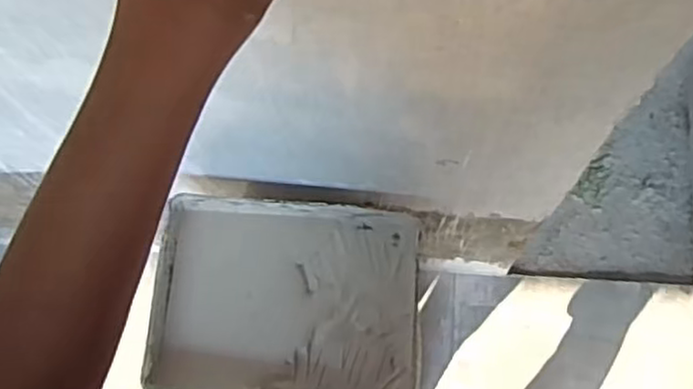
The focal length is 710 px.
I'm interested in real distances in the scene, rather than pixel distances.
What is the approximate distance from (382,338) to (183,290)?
28.3 centimetres

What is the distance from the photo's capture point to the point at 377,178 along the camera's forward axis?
3.098ft

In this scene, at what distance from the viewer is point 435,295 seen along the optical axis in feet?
4.698

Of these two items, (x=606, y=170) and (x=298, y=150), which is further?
(x=606, y=170)

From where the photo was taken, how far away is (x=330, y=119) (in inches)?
31.25

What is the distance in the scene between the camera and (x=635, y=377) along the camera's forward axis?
1.365 meters

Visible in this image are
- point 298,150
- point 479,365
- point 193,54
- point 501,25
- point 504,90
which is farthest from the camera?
point 479,365

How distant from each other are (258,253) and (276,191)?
0.116m

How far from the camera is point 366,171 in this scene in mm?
931

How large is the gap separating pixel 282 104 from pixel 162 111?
0.507 m

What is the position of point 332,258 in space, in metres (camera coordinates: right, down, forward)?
(-0.018, 0.091, 1.000)

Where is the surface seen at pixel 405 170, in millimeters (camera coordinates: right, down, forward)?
(77, -29, 916)

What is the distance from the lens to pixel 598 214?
147.7 centimetres

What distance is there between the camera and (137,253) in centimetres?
30.2

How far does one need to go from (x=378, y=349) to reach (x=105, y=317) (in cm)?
68.1

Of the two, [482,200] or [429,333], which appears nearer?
[482,200]

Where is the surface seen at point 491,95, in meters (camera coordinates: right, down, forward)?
(0.142, -0.096, 0.694)

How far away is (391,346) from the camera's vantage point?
3.105 ft

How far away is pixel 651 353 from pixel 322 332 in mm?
749

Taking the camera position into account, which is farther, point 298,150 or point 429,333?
point 429,333

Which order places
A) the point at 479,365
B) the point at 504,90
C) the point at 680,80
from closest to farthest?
the point at 504,90 < the point at 479,365 < the point at 680,80

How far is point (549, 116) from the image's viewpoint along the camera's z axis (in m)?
0.727

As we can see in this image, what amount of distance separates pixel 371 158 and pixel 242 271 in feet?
0.857
